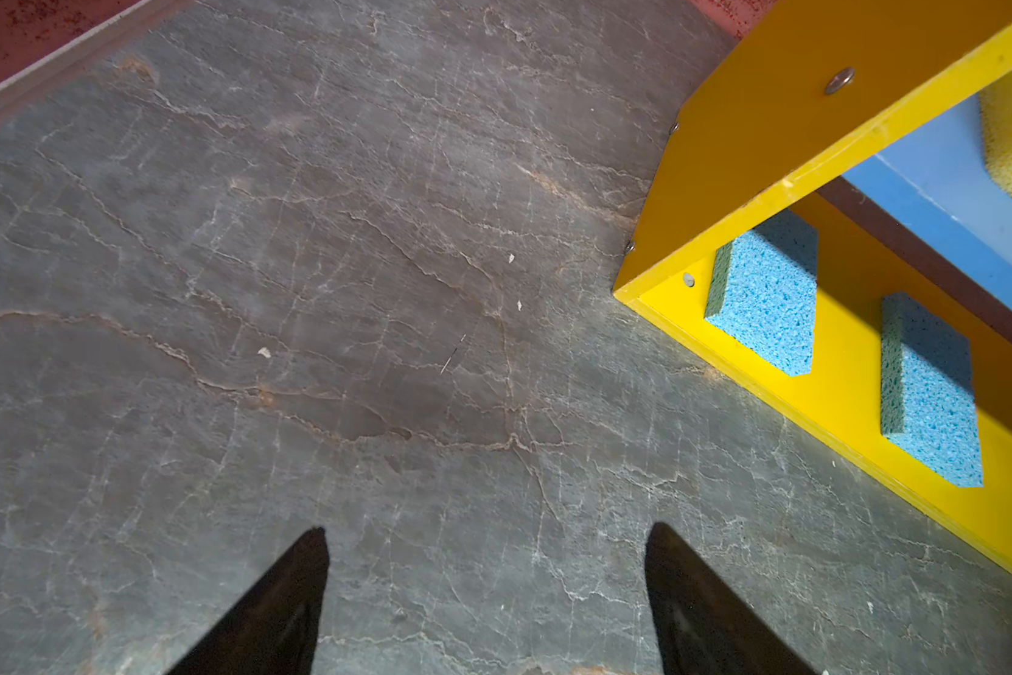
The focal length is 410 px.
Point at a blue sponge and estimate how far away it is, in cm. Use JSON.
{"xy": [927, 374], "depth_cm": 30.7}
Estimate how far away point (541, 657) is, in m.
0.193
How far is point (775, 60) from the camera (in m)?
0.229
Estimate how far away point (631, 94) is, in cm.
34.4
